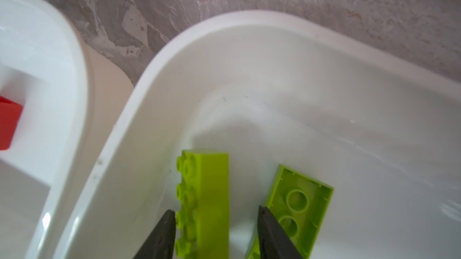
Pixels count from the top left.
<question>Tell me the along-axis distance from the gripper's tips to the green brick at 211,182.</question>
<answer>Approximately 0.4 in.</answer>
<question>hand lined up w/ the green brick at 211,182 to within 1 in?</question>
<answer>Yes.</answer>
